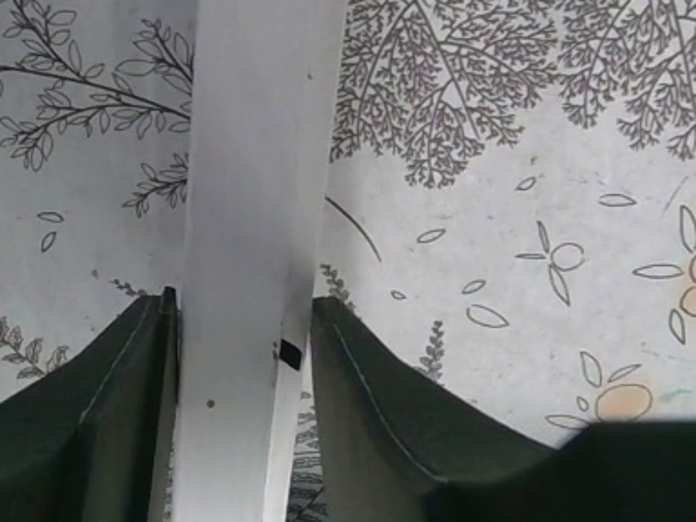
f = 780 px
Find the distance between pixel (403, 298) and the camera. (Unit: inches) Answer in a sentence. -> In this image, the depth of pixel (403, 298) is roughly 6.6in.
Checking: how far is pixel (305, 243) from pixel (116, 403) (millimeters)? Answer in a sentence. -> The estimated distance from pixel (116, 403) to pixel (305, 243) is 61mm.
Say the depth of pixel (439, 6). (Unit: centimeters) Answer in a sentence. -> Seen from the camera, pixel (439, 6) lies at a depth of 14.2cm.
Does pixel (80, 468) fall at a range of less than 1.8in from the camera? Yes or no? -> No
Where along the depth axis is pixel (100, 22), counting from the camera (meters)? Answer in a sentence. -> Pixel (100, 22) has a depth from the camera of 0.135m.
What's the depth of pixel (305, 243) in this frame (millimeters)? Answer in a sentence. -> The camera sees pixel (305, 243) at a depth of 143mm.
